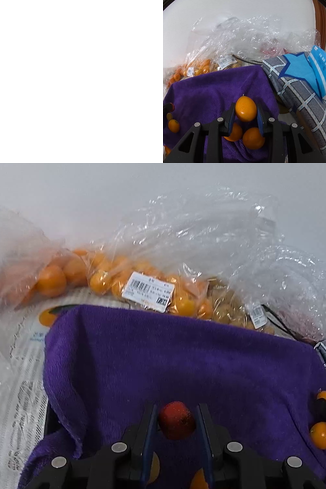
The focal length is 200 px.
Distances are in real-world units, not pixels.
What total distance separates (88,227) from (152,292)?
0.15 m

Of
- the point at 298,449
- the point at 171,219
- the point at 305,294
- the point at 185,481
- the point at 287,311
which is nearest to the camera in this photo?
the point at 185,481

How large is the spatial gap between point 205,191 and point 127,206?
0.12 meters

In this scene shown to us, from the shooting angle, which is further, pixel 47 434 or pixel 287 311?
pixel 287 311

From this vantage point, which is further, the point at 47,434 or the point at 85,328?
the point at 85,328

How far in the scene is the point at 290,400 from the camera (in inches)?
7.38

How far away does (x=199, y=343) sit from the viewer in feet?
0.67

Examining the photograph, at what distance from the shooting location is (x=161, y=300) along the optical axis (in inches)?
9.40

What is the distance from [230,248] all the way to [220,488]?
313 mm

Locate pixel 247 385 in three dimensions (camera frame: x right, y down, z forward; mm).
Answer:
(91, 62, 194)

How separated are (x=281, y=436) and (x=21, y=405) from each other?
0.787 ft

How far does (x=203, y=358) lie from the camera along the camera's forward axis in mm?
203

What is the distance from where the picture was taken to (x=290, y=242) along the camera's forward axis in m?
0.32

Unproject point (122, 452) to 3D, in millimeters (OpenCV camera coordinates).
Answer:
(-17, 50, 67)

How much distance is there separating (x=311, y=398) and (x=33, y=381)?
1.047ft

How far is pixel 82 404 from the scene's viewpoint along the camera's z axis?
11.8 cm

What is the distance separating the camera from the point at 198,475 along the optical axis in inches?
3.78

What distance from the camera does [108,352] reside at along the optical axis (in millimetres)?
168

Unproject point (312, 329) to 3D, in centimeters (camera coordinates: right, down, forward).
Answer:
(28.4, -0.6, 30.7)

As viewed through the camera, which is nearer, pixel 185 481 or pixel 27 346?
pixel 185 481

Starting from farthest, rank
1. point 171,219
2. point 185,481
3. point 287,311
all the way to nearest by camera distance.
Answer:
point 287,311 → point 171,219 → point 185,481

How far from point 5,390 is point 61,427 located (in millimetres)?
81

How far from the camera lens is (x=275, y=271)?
31.1 centimetres
